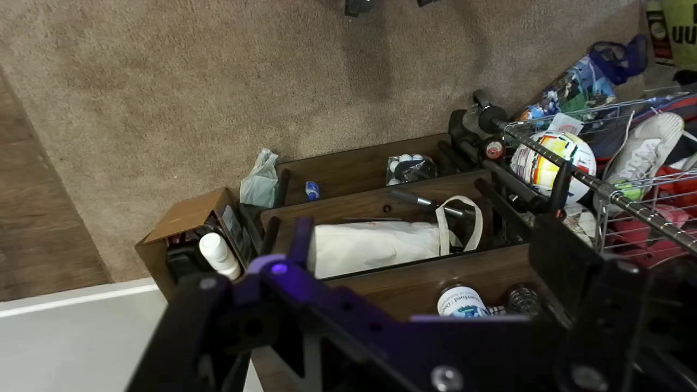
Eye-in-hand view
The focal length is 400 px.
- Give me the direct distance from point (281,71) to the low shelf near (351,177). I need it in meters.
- 0.440 m
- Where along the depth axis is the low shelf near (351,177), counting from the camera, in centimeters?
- 147.1 cm
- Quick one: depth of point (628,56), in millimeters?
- 1291 mm
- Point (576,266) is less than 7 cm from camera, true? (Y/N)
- N
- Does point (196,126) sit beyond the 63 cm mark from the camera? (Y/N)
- Y
